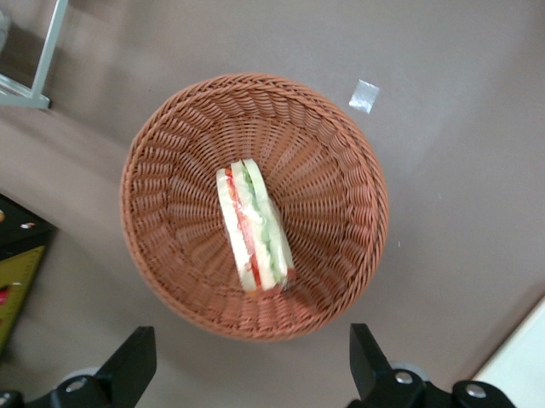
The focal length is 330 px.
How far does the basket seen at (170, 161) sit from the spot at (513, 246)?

41.4 centimeters

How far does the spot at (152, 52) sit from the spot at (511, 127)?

41.5 centimeters

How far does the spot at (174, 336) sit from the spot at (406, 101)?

42.5 centimeters

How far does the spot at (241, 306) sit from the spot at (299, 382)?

14.6 centimeters

